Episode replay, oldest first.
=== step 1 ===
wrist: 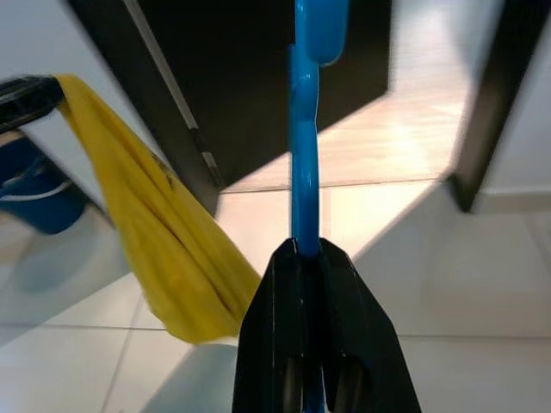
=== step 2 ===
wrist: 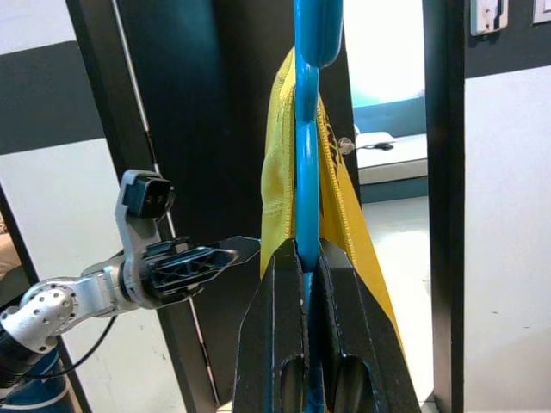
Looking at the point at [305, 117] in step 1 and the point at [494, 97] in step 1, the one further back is the point at [494, 97] in step 1.
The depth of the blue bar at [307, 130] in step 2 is 101 millimetres.
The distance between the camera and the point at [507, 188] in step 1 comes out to 834 millimetres.
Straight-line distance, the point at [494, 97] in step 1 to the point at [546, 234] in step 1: 371 millimetres.
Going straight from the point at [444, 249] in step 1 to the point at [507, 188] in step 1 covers 208 millimetres.
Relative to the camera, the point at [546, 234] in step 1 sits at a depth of 828 millimetres.
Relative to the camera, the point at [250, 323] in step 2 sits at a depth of 70 millimetres.
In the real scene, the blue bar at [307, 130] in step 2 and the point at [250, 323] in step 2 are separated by 57 millimetres, point to point.
